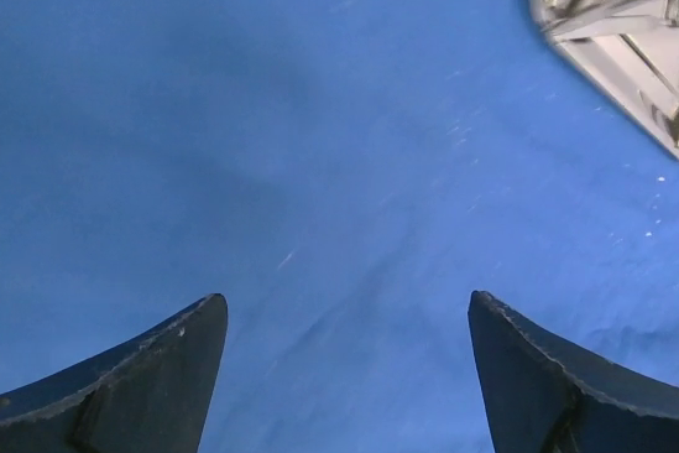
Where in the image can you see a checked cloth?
I'd need a view that shows the checked cloth, and this one doesn't.

